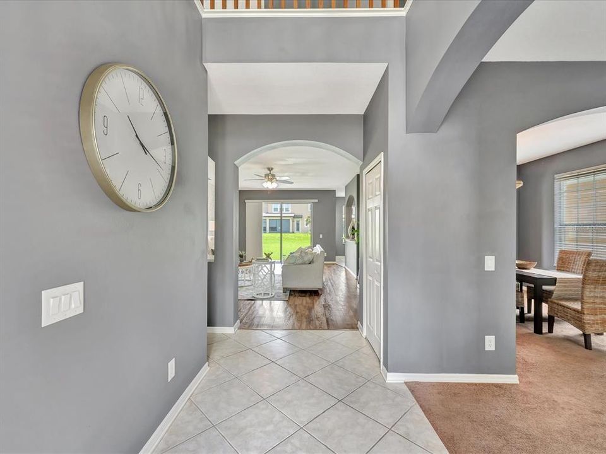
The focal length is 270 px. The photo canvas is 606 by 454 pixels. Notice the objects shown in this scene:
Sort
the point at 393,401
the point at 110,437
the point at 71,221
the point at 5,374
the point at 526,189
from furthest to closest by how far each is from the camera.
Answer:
the point at 526,189, the point at 393,401, the point at 110,437, the point at 71,221, the point at 5,374

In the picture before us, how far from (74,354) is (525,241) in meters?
6.99

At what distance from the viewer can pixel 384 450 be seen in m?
1.59

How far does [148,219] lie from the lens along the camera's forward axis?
1.57 metres

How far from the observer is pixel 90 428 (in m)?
1.13

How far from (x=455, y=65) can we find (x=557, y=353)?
304 centimetres

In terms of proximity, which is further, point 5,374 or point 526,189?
point 526,189

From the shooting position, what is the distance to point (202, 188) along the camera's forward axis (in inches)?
93.3

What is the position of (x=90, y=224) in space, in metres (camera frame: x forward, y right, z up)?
(1.14, -0.90, 0.01)

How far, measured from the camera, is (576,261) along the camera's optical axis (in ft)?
12.8

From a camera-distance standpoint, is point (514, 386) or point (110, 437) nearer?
point (110, 437)

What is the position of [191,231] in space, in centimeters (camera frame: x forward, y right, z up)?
(214, -88, -4)

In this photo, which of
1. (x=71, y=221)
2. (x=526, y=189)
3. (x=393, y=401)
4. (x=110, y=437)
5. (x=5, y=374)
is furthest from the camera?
(x=526, y=189)

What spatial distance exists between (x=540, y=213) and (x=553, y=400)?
4422mm

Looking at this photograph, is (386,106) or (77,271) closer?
(77,271)

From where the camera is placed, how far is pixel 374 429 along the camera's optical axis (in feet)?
5.76

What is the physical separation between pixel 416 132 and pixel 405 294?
137cm

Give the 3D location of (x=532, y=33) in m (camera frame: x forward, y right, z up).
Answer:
(1.98, 1.67, 1.42)

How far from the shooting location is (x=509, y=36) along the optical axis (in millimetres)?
2023

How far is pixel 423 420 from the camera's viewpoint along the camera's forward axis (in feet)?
6.04

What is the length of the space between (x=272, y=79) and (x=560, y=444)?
3404 millimetres

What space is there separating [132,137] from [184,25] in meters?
1.26

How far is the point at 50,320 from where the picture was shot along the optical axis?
3.14 ft
